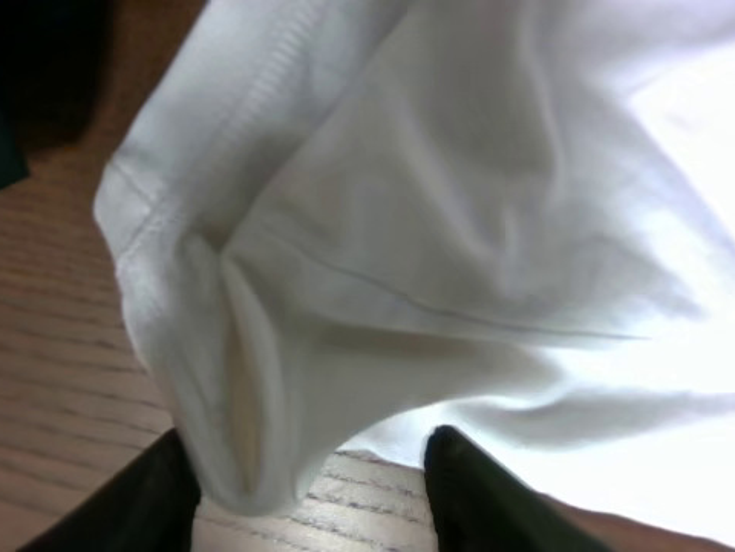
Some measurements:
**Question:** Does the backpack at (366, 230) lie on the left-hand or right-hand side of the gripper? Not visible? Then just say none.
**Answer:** none

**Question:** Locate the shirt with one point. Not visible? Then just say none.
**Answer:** (241, 414)

